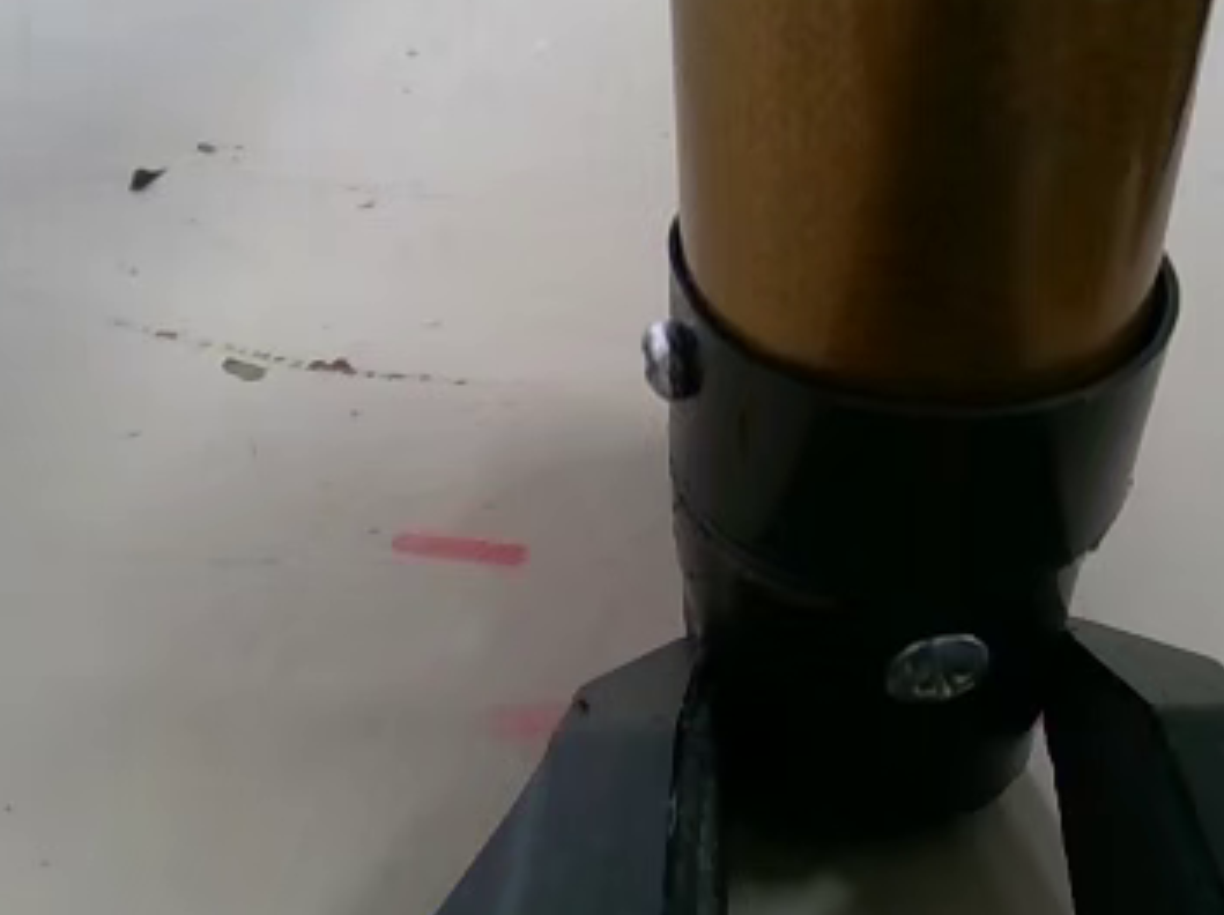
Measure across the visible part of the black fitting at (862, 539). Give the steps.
Physical span ~ 2.4 cm
Opposite edges: (676, 528), (1081, 554)
Apparent span = sqrt((1081 - 676)**2 + (554 - 528)**2) = 406 px
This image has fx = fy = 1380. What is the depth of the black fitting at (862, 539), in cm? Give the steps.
Distance from the camera = focal length * physical span / apparent span = 1380 * 2.4 / 406 = 8.2 cm
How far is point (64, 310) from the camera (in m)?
0.14
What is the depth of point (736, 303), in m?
0.07
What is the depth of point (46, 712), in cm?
10.3
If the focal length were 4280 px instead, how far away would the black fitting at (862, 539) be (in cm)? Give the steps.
Distance from the camera = focal length * physical span / apparent span = 4280 * 2.4 / 406 = 25.3 cm
